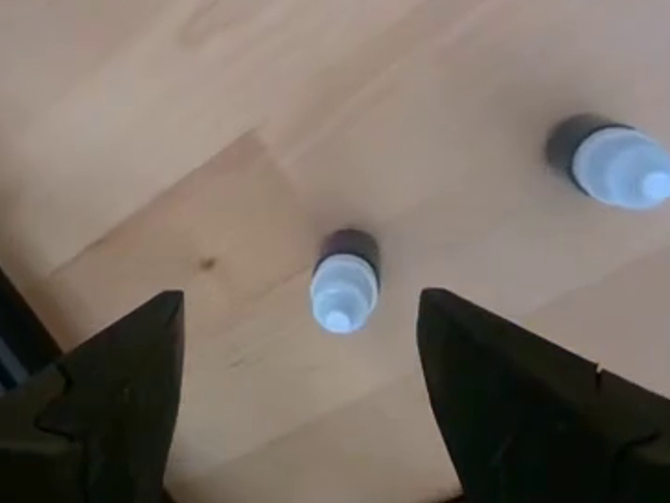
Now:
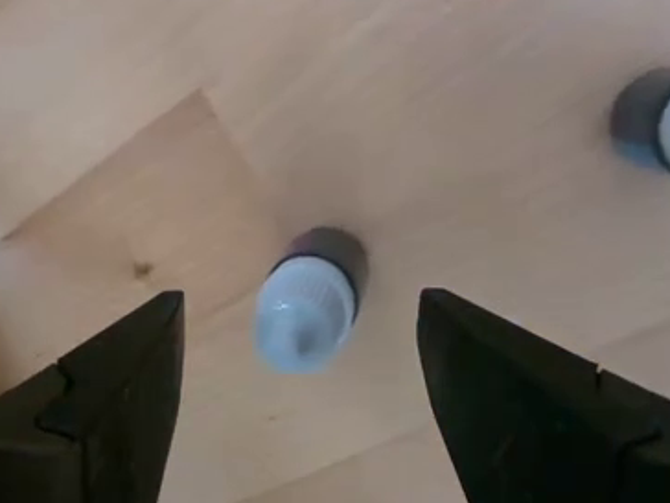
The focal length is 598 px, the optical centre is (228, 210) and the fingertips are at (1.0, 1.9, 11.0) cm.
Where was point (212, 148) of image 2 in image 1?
[262, 172]
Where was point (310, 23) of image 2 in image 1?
[334, 82]
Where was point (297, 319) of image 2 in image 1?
[341, 300]
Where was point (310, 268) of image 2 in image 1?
[346, 262]
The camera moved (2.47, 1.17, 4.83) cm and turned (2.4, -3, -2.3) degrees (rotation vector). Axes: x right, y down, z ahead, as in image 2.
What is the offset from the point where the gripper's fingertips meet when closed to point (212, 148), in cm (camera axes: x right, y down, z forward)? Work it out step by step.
In image 1: (262, 172)
Lens distortion: small
With the camera's turn undone = (262, 172) rotated by (-2.4, 3, 2.3) degrees = (294, 199)
Parallax in x = 294 - 212 = 82 px
Pixels from centre = 294 - 228 = 66 px
Depth = (focal length * move right - pixels from centre * move ahead) / parallax = (598 * 2.47 - 66 * 4.83) / 82 = (1477.06 - 318.78) / 82 = 1158.28 / 82 = 14.1 cm
Right of the camera = (x - centre x) * depth / focal length = (212 - 228) * 14.1 / 598 = -0.4 cm
Down from the camera = (y - centre y) * depth / focal length = (148 - 210) * 14.1 / 598 = -1.5 cm
Offset = (right, down, depth) - fingertips = (-0.4, -1.5, 14.1) - (1.0, 1.9, 11.0) = (-1.4, -3.4, 3.1) cm
Is that point where the fingertips would close? no
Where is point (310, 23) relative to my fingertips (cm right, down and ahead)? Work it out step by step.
In image 1: (334, 82)
Lens distortion: small
With the camera's turn undone = (334, 82) rotated by (-2.4, 3, 2.3) degrees = (370, 112)
Parallax in y = 112 - 23 = 89 px
Pixels from centre = 112 - 210 = -98 px
Depth = (focal length * move down - pixels from centre * move ahead) / parallax = (598 * 1.17 - (-98) * 4.83) / 89 = (699.66 - (-473.34)) / 89 = 1173 / 89 = 13.2 cm
Right of the camera = (x - centre x) * depth / focal length = (310 - 228) * 13.2 / 598 = 1.8 cm
Down from the camera = (y - centre y) * depth / focal length = (23 - 210) * 13.2 / 598 = -4.1 cm
Offset = (right, down, depth) - fingertips = (1.8, -4.1, 13.2) - (1.0, 1.9, 11.0) = (0.8, -6.0, 2.2) cm
Is that point where the fingertips would close? no
